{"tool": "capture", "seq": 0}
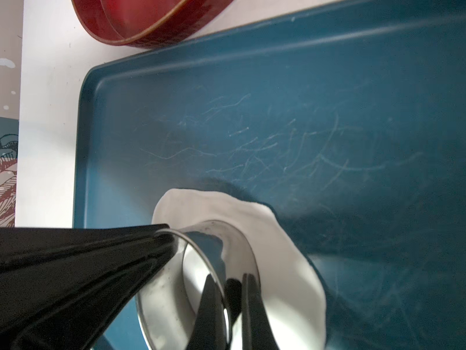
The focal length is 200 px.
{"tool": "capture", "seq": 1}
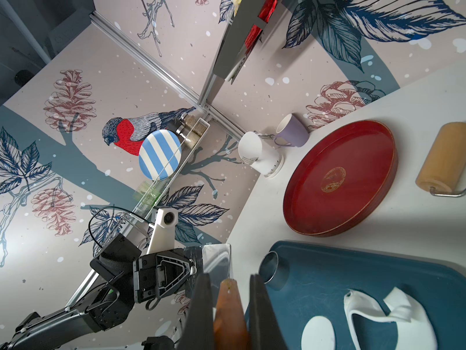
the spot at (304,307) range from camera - 35.1 centimeters
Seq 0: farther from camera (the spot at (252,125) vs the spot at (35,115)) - the spot at (35,115)
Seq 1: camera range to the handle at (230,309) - 7.6 centimeters
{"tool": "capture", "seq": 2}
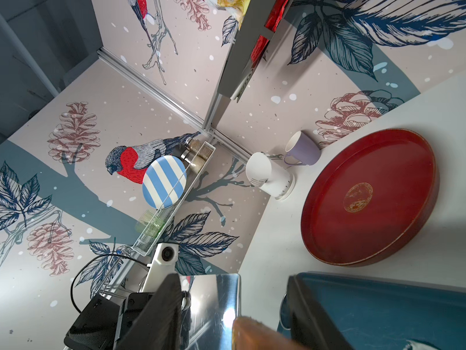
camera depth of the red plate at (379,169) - 40.0 centimeters
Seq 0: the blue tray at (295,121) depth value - 9.9 centimeters
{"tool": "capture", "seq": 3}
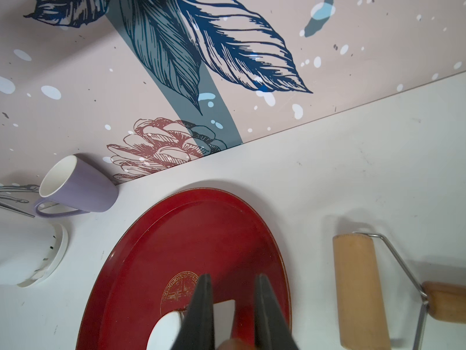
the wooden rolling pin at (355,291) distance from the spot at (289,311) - 6.8 centimeters
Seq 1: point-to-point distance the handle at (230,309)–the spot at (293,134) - 68.9 centimeters
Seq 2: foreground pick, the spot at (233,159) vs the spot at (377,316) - the spot at (377,316)
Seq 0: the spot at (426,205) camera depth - 7.1 centimeters
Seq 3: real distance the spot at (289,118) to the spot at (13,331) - 61.1 centimeters
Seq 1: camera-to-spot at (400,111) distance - 41.2 centimeters
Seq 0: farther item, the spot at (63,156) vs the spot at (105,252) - the spot at (63,156)
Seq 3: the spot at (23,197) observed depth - 50.4 centimeters
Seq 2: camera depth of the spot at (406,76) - 41.8 centimeters
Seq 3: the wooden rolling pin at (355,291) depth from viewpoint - 17.7 centimeters
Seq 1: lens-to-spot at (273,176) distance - 79.9 centimeters
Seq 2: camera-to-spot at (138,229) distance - 77.6 centimeters
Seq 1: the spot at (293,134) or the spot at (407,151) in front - the spot at (407,151)
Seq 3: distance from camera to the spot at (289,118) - 34.9 centimeters
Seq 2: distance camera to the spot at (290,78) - 57.6 centimeters
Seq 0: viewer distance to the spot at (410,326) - 7.6 centimeters
